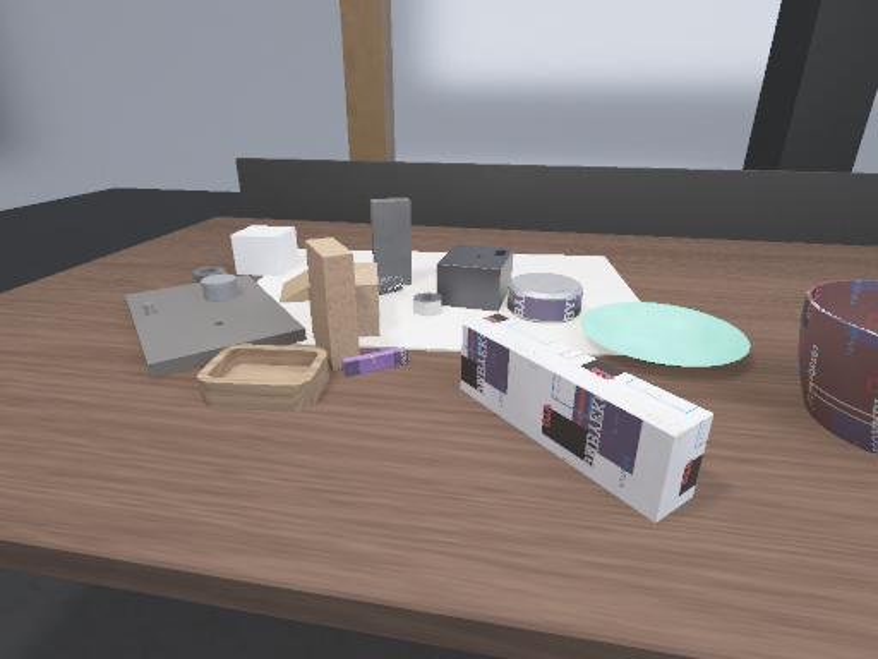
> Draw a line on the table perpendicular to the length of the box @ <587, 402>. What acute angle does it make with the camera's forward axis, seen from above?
Approx. 55°.
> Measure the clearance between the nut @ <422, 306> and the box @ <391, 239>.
Approx. 3 in.
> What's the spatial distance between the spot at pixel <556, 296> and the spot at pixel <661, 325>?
Approx. 5 in.
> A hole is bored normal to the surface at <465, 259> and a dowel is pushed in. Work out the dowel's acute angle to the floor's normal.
Approx. 2°.
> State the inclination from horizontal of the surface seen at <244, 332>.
Approx. 1°.
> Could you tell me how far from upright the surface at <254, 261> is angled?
Approx. 0°.
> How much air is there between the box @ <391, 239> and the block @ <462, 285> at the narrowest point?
Approx. 2 in.
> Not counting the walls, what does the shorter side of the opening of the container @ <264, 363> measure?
Approx. 2 in.
